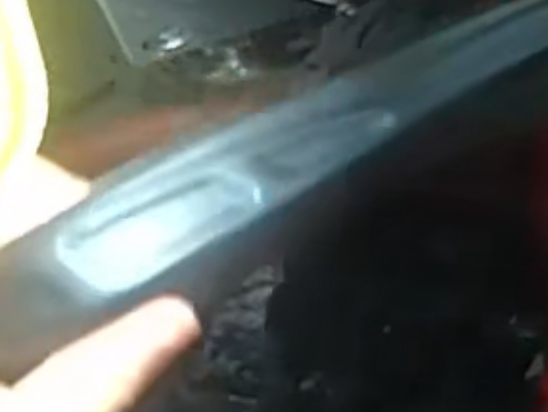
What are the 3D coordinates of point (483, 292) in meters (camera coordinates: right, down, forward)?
(0.187, 0.077, 1.036)

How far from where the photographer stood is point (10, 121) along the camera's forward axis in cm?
15.7

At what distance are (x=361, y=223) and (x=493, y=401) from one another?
20.8cm

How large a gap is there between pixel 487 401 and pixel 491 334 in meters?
0.06

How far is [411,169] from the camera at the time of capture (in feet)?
3.28

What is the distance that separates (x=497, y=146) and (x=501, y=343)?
17.8 centimetres

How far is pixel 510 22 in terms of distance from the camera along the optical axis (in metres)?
0.30

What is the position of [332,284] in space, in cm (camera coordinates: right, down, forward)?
(5.0, 6.7, 99.6)

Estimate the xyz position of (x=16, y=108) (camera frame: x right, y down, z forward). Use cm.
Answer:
(-3.5, -1.3, 15.7)

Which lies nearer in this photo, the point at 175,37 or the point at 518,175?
the point at 175,37

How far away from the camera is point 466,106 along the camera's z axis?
1.01 meters

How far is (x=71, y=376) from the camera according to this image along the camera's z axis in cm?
29.2

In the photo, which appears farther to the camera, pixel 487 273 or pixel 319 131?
pixel 487 273

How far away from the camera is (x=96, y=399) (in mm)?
291

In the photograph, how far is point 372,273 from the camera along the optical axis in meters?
0.99

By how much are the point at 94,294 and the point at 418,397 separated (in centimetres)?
76.3

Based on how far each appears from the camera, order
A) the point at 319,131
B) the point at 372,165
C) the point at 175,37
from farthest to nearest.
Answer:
the point at 372,165, the point at 319,131, the point at 175,37

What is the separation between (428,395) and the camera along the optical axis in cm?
101.6

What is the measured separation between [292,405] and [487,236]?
0.747 ft

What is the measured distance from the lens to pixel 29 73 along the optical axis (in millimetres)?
160

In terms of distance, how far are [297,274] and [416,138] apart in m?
0.16

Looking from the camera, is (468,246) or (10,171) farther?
(468,246)

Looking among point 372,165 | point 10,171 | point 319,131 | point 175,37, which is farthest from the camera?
point 372,165
